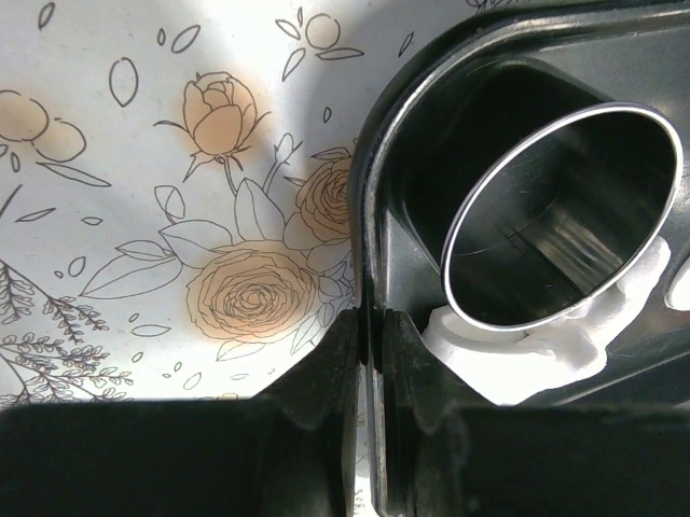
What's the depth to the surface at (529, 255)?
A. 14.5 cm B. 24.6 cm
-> A
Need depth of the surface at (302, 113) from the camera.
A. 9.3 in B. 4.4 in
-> B
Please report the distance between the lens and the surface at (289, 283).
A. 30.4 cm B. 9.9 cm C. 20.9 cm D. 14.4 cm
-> D
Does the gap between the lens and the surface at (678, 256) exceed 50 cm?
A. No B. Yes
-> A
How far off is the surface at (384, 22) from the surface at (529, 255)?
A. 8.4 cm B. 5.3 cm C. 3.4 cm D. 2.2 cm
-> A
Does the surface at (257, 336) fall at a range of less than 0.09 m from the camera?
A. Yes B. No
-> B
